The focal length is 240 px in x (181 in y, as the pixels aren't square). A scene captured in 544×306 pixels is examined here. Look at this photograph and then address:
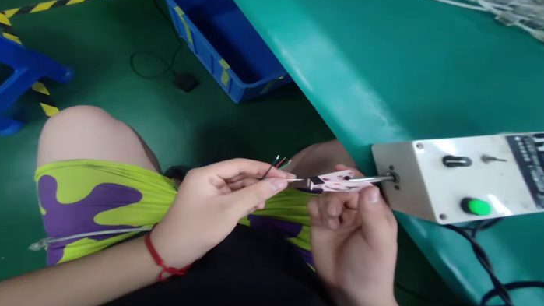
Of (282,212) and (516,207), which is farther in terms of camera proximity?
(282,212)

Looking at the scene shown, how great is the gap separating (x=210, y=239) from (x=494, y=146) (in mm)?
283

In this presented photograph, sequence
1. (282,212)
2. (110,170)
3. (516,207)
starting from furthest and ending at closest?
(282,212), (110,170), (516,207)

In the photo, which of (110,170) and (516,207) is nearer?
(516,207)

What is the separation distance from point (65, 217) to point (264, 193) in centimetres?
33.9

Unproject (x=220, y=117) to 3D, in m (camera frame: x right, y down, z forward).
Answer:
(-0.218, -0.195, 0.987)

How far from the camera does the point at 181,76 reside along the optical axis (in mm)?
915

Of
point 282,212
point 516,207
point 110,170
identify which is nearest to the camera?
point 516,207

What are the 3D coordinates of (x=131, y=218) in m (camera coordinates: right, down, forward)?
(-0.216, 0.131, 0.388)

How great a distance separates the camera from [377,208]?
0.804ft

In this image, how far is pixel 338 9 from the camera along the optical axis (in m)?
0.29

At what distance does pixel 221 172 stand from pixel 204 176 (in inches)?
0.67

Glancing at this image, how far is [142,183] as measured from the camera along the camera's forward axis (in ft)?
1.35

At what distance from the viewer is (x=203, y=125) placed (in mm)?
990

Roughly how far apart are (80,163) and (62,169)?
2.7cm

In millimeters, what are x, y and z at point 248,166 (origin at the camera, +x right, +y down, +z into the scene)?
(-24, 16, 246)

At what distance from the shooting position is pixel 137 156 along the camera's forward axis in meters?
0.46

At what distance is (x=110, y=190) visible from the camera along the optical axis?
38.5cm

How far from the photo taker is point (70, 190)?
36.6 cm

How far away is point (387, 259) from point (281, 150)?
0.82 meters

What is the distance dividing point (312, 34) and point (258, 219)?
1.301 ft

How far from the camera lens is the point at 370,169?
0.30 m
